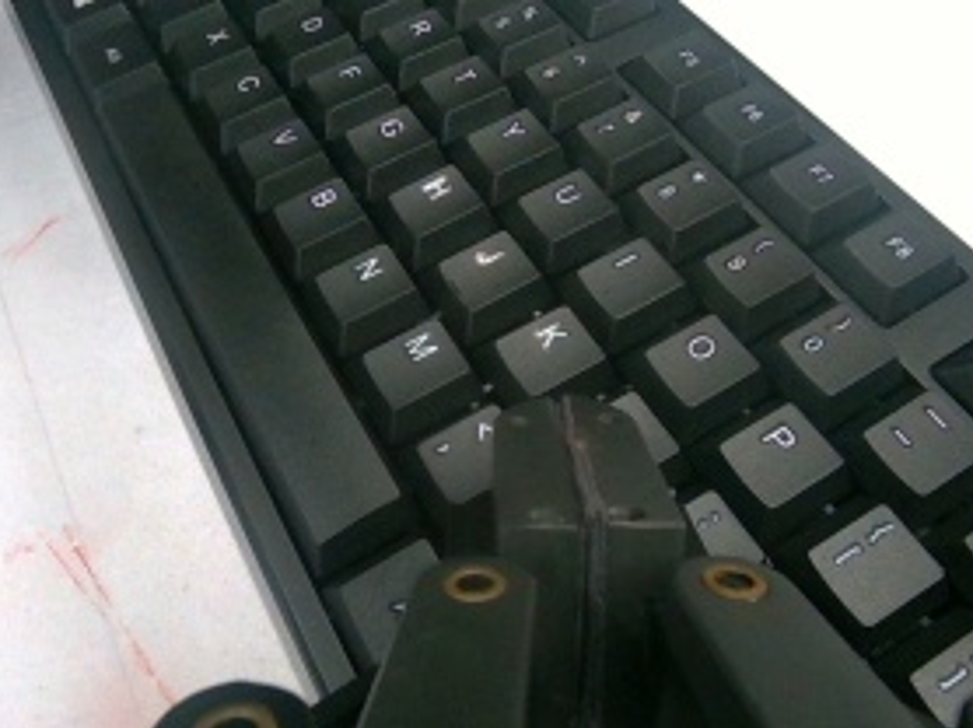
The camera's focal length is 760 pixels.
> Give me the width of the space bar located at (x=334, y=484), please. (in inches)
0.6in
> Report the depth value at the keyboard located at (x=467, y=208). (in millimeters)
135mm
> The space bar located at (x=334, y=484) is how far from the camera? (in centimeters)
11.4cm
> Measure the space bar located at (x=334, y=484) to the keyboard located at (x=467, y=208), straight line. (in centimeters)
5.5cm
